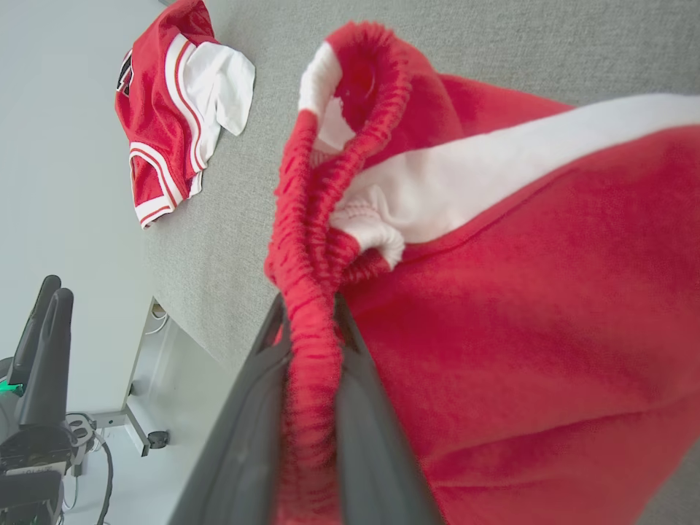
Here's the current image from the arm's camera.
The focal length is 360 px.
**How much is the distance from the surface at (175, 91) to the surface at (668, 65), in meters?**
0.33 m

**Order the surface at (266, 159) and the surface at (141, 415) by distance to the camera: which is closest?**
The surface at (266, 159)

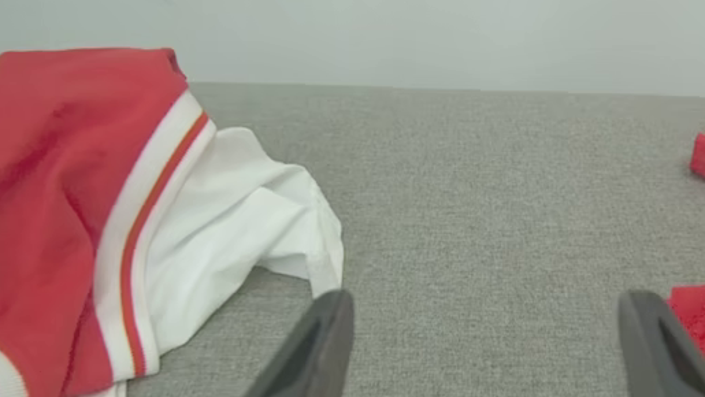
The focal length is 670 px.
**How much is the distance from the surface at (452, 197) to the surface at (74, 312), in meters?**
0.16 m

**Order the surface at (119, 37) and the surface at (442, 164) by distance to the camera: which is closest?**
The surface at (442, 164)

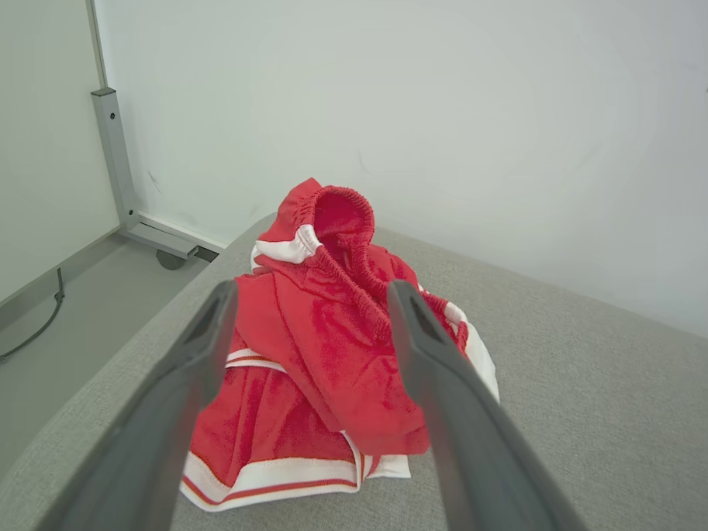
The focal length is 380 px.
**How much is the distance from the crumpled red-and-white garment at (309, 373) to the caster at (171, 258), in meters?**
0.74 m

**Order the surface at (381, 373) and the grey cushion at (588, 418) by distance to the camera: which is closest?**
The surface at (381, 373)

